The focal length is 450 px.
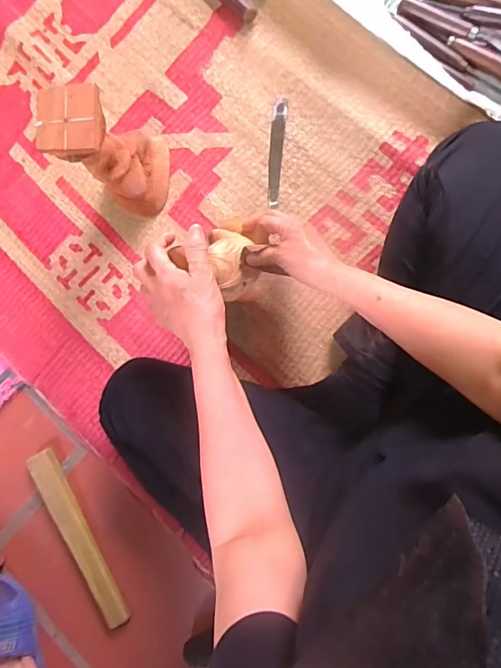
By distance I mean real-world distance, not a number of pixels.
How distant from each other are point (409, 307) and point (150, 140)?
17.77 inches

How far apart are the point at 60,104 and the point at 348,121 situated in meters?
0.377

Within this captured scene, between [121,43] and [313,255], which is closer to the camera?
[313,255]

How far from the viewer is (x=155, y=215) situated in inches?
26.96

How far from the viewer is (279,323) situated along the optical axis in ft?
2.140

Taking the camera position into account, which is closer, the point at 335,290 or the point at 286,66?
the point at 335,290

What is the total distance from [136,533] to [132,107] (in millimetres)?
645

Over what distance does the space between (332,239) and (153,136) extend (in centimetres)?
30.5

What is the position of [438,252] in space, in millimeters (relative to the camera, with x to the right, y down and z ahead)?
(212, -92, 508)

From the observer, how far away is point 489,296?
0.477m

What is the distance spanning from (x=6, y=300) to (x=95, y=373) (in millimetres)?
185

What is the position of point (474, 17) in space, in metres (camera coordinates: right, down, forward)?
(0.300, -0.422, 0.602)

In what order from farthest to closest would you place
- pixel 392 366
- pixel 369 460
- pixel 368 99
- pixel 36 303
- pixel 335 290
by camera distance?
pixel 36 303 > pixel 368 99 > pixel 392 366 > pixel 335 290 > pixel 369 460

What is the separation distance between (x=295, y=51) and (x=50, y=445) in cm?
69.2

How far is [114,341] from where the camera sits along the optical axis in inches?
27.15

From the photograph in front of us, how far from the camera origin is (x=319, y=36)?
643 mm

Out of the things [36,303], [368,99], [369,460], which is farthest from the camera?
[36,303]

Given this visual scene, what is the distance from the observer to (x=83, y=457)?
689 mm

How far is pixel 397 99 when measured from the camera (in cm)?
62.9

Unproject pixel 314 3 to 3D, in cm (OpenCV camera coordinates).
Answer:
(8.9, -46.3, 63.2)

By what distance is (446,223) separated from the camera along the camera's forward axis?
1.634 feet

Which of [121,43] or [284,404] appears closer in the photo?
[284,404]

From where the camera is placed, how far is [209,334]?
452mm
